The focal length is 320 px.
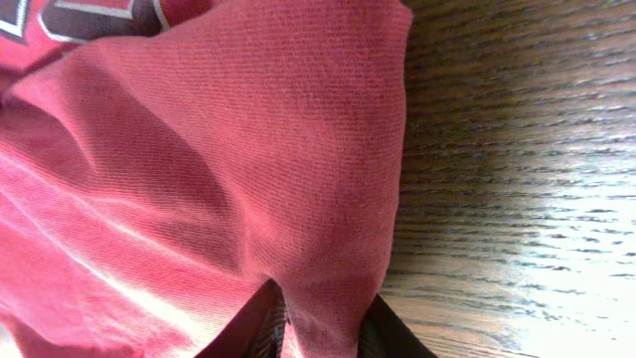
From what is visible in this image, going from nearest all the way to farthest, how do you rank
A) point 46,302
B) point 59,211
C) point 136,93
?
point 136,93, point 59,211, point 46,302

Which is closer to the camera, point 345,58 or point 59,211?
point 345,58

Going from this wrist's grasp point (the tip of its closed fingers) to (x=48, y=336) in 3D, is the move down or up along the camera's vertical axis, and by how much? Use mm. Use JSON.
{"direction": "down", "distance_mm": 42}

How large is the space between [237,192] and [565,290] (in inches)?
3.17

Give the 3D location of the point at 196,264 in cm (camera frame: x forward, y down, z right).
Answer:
(9.9, 2.6, -3.6)

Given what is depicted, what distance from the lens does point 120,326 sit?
13.4 cm

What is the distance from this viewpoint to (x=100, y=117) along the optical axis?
86 mm

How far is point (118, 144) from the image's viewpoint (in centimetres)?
8.8

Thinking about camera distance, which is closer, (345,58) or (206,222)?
(345,58)

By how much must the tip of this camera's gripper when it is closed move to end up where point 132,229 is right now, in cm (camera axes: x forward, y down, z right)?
(0.7, -1.9, -5.8)

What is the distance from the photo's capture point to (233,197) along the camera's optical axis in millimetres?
86

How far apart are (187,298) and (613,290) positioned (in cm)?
11.3

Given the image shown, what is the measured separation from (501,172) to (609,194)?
19mm

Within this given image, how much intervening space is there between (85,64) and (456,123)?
93 mm

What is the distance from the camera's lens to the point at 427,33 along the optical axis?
63mm

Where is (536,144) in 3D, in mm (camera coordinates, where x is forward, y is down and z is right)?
(63, -7, 44)

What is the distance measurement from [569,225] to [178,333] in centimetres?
12.8

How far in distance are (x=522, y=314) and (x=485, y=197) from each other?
0.034 m

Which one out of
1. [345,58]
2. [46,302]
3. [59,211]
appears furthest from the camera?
[46,302]

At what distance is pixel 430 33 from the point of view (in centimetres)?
6.3

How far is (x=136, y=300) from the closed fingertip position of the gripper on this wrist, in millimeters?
72

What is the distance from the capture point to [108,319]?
135mm

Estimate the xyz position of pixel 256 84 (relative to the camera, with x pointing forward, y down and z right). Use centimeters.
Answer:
(6.1, -1.8, -1.1)

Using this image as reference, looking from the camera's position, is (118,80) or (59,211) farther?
(59,211)

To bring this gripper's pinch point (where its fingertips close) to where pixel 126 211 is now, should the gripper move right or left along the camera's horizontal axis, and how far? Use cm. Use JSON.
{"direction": "left", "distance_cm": 5.6}

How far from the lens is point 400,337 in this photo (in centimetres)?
6.0

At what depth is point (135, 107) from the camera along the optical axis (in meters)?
0.084
